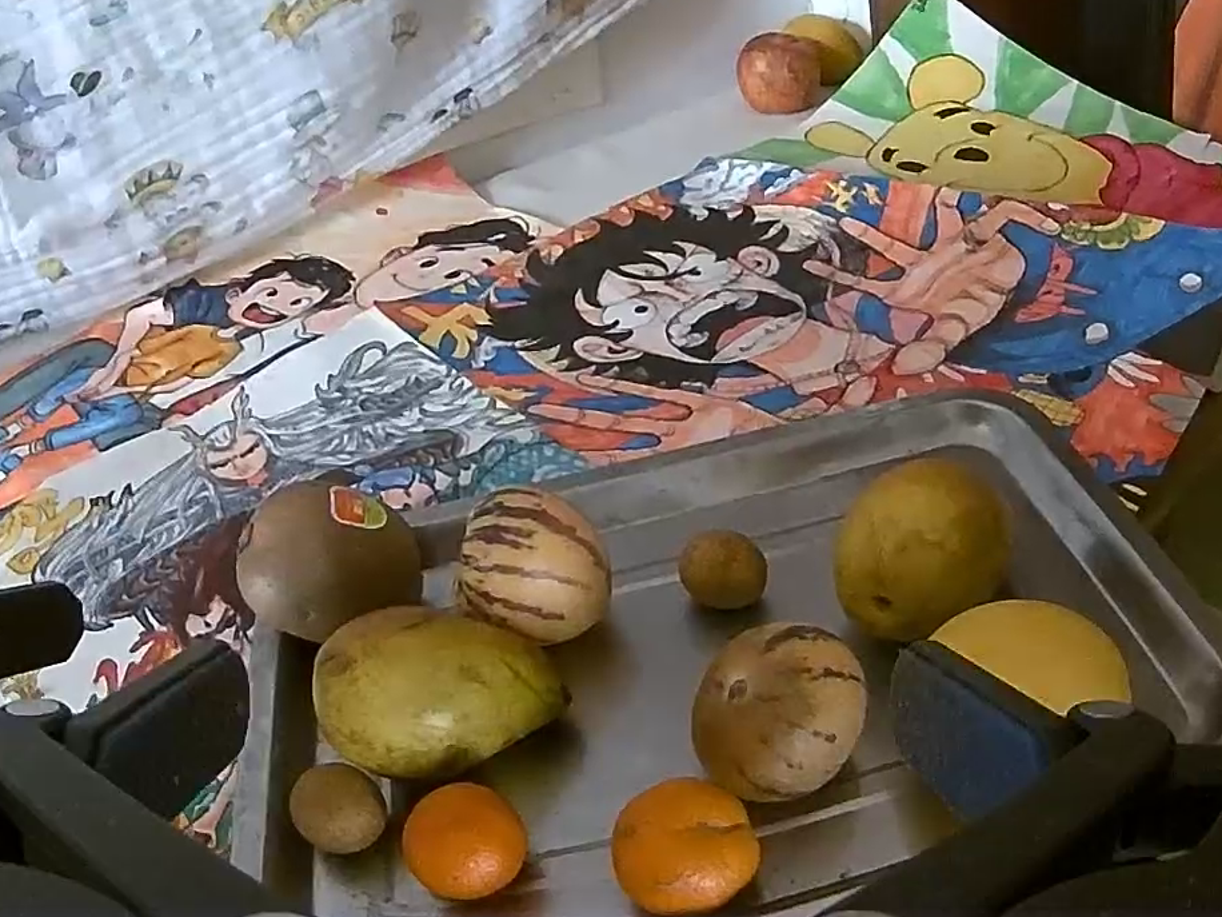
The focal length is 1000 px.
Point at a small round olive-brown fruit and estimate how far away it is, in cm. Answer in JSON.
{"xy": [725, 571], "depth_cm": 32.3}
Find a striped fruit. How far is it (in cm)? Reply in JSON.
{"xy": [531, 577], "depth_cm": 30.5}
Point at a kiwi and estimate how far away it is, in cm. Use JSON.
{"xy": [324, 553], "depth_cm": 32.0}
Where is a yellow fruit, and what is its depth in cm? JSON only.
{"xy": [1042, 649], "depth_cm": 22.8}
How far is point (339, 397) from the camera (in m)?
0.48
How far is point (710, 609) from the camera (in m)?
0.34
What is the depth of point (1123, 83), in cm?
79.0
